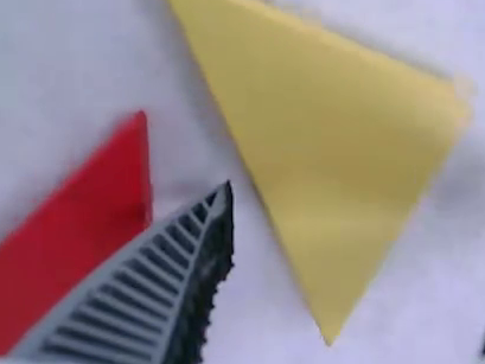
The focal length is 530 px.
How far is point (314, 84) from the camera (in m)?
0.11
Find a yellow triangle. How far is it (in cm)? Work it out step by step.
Position in the image: (324, 133)
Edge pixels: (238, 153), (419, 68)
Span in the image = sqrt((419 - 238)**2 + (153 - 68)**2) = 200 px
Physical span ~ 4.1 cm
Distance from the camera = focal length * physical span / span in the image = 530 * 4.1 / 200 = 10.9 cm
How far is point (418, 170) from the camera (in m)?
0.12
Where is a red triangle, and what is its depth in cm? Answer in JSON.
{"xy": [51, 255], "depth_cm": 12.4}
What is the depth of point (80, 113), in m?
0.12
